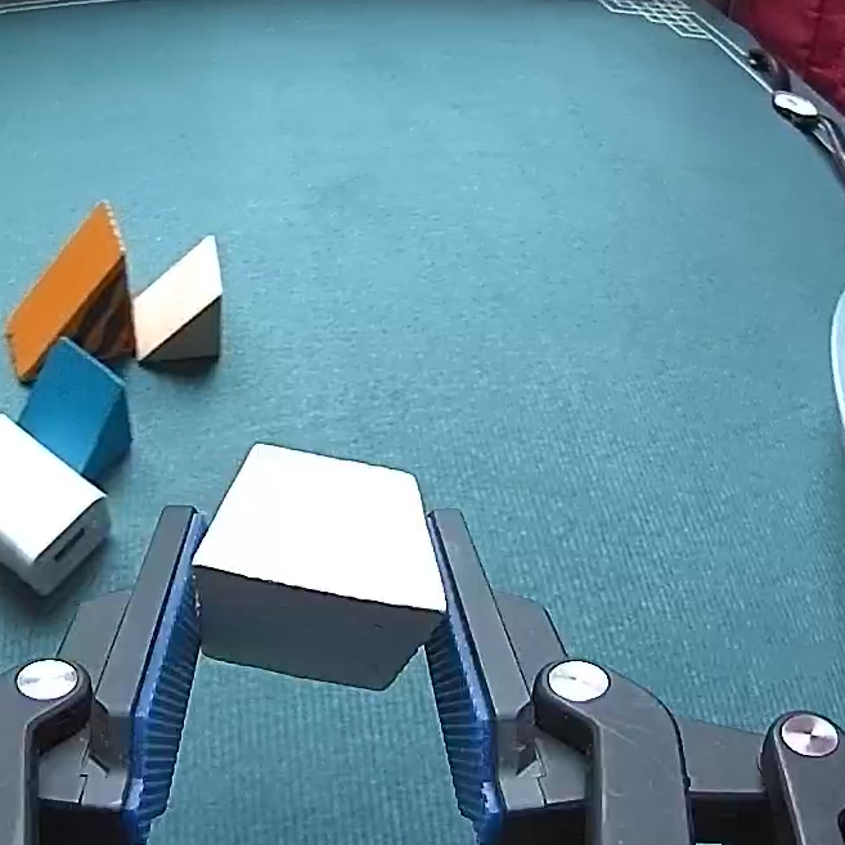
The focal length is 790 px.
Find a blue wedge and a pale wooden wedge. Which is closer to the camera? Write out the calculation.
Blue wedge: pixel (77, 410), depth ≈ 21.8 cm
Pale wooden wedge: pixel (180, 308), depth ≈ 25.2 cm
Compare the depths: 21.8 < 25.2
Closer to the camera: blue wedge
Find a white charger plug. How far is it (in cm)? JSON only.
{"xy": [19, 500], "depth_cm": 19.1}
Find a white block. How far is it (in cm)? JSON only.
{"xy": [319, 565], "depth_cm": 9.4}
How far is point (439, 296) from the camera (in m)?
0.284
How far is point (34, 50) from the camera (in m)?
0.424
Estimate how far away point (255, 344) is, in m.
0.264
